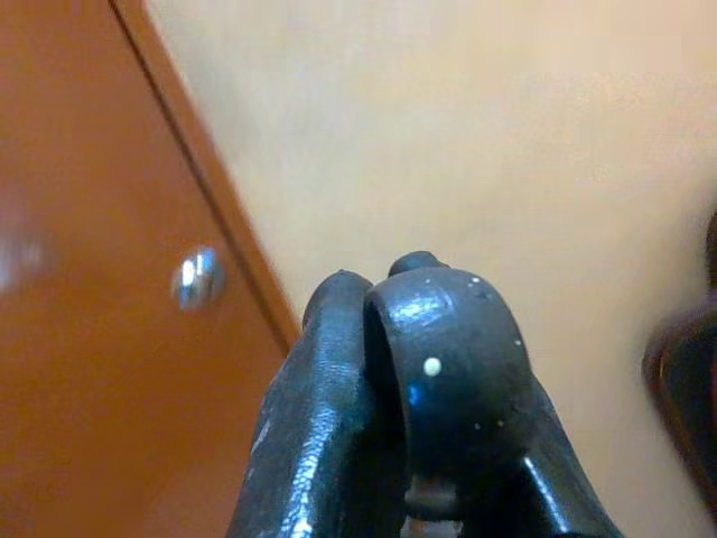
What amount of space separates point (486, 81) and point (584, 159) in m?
0.15

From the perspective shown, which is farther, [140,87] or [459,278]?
[140,87]

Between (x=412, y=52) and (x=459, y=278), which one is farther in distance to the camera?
(x=412, y=52)

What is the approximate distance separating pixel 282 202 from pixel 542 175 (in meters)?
0.31

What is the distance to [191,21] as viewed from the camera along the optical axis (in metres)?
0.49

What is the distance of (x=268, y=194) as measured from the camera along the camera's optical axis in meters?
0.54

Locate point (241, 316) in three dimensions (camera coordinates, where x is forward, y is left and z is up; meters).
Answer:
(0.587, 0.154, -0.070)

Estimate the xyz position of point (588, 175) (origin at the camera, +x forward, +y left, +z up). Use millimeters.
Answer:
(551, -278, 106)

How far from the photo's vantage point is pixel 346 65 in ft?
1.62

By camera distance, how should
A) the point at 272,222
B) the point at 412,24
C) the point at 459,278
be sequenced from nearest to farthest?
the point at 459,278 → the point at 412,24 → the point at 272,222

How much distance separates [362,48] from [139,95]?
0.873ft

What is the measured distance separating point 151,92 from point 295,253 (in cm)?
25.0

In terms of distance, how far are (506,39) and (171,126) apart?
392 millimetres

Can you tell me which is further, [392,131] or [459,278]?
[392,131]

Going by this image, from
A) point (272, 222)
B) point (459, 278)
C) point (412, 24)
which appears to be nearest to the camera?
point (459, 278)

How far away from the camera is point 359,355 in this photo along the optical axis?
63mm

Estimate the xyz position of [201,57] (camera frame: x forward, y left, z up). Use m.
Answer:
(0.501, 0.177, 0.227)

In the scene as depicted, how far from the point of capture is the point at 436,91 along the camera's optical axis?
0.50 m

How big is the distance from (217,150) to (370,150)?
18.0 centimetres

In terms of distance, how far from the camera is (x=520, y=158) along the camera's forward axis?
53.5cm

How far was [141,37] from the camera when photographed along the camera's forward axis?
52.8 centimetres

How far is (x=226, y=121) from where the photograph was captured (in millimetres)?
520

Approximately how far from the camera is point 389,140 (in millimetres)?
518
